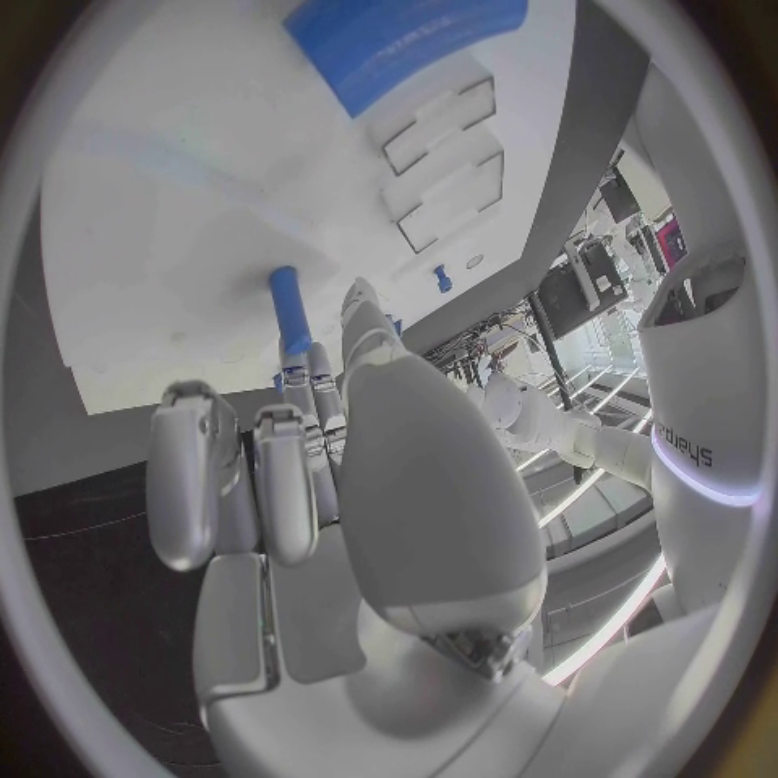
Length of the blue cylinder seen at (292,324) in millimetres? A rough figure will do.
It's 43 mm long.
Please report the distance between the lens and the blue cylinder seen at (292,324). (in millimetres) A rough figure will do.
Approximately 106 mm.
